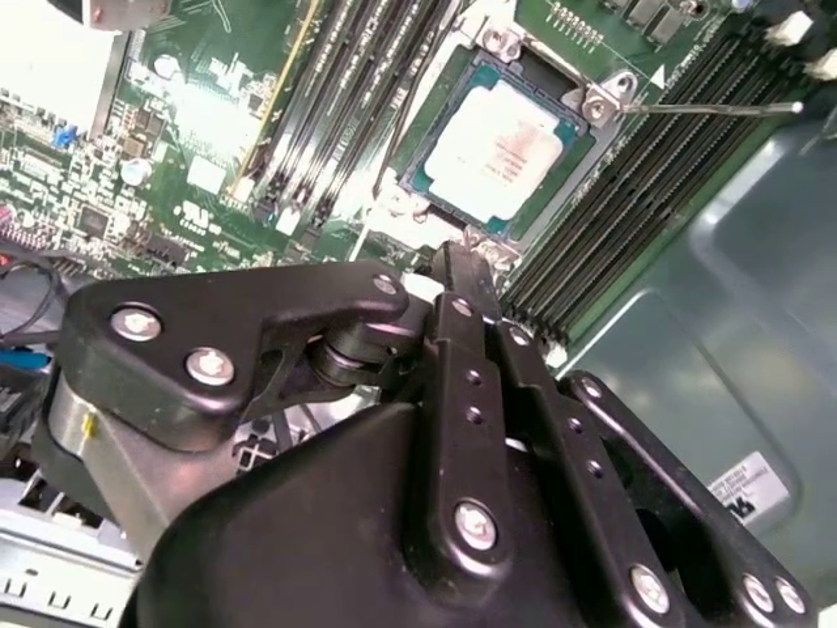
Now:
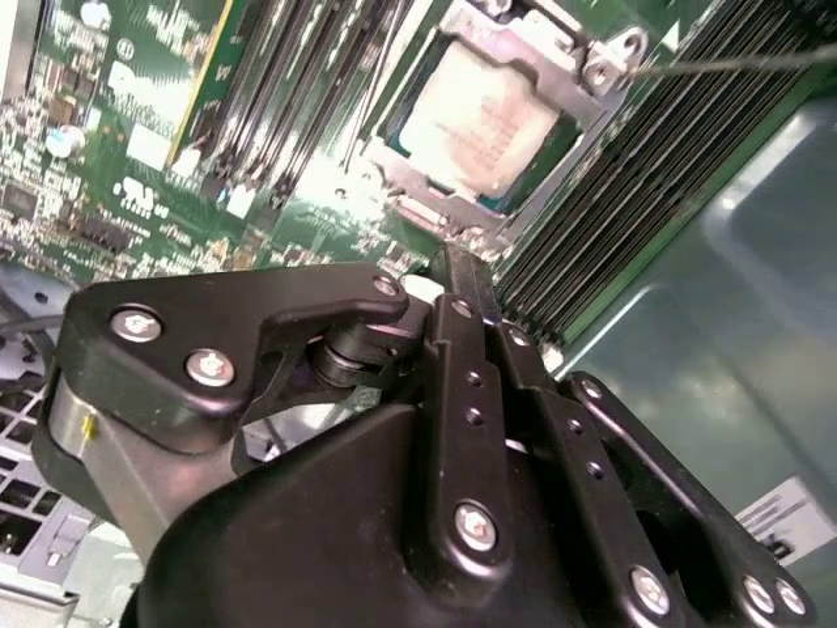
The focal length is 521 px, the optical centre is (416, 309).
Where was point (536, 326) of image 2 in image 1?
[544, 326]
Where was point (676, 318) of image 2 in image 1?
[666, 319]
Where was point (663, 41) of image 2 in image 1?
[651, 81]
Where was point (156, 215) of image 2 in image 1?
[210, 232]
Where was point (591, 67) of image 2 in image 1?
[589, 104]
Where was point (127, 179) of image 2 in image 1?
[186, 203]
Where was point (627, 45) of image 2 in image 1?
[620, 84]
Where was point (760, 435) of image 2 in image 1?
[733, 417]
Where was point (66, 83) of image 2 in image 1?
[138, 122]
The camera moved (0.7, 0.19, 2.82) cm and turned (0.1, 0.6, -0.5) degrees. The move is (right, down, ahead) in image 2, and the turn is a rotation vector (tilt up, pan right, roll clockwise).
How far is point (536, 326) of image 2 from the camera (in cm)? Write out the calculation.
Match in image 1: (544, 326)
Lens distortion: small
Without the rotation = (544, 326) rotated by (-0.1, -0.6, 0.5) degrees = (538, 328)
Parallax in x = 538 − 536 = 2 px, too small to triangulate
Depth by eye ≈ 21.7 cm
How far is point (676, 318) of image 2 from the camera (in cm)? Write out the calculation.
Match in image 1: (666, 319)
Lens distortion: small
Without the rotation = (666, 319) rotated by (-0.1, -0.6, 0.5) degrees = (659, 322)
Parallax in x = 659 − 676 = -17 px
Pixels from centre = 659 − 416 = 243 px
Depth = (focal length × move right − pixels from centre × move ahead) ÷ parallax = (521 × 0.7 − 243 × 2.82) ÷ (-17) = (364.7 − 685.26) ÷ (-17) = -320.56 ÷ (-17) = 18.9 cm
